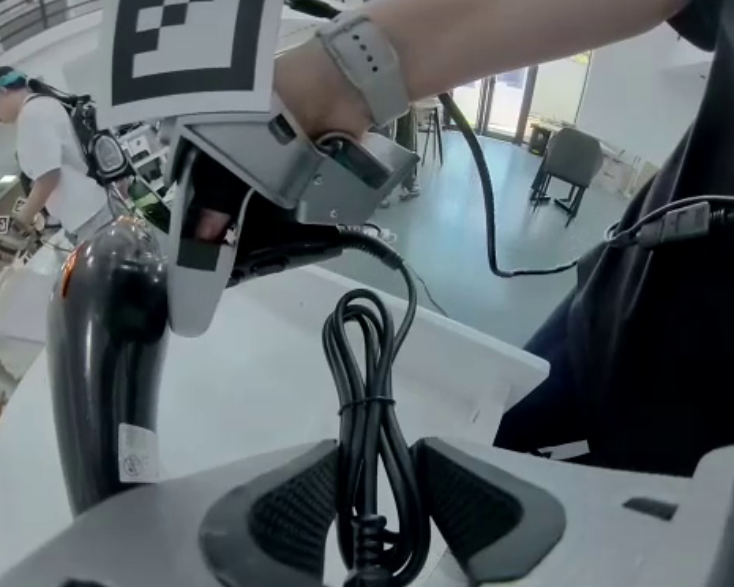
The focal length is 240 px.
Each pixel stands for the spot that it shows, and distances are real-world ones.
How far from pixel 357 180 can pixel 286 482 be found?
0.143m

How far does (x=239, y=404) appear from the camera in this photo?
27.4cm

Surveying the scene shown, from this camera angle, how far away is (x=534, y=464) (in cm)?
5.7

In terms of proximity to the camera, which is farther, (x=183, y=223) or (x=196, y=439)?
(x=196, y=439)

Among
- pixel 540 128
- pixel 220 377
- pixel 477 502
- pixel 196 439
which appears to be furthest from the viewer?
pixel 540 128

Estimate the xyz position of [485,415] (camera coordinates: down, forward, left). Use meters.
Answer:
(0.105, 0.177, -0.104)

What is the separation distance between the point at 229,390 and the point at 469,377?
310 mm

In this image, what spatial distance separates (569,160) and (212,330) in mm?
2626

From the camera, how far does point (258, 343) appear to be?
342 mm

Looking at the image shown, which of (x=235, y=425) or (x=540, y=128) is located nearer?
(x=235, y=425)

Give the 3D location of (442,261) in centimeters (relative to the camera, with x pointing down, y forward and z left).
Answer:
(-25.1, 175.7, -56.7)

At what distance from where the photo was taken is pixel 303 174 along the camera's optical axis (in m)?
0.104

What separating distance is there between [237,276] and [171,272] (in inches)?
1.91

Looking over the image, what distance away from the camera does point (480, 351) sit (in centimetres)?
19.9

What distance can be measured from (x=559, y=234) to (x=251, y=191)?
9.204ft

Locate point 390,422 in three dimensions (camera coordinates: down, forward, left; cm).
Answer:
(6.1, 10.2, -1.1)

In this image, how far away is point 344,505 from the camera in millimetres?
83

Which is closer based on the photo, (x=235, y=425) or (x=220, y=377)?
(x=235, y=425)

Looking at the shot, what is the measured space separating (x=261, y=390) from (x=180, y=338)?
209 mm

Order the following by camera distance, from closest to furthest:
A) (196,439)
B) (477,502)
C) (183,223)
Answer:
(477,502), (183,223), (196,439)

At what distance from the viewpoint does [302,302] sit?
34.2cm

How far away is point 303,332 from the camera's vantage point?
1.149 feet

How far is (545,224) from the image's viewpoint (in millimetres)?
2112
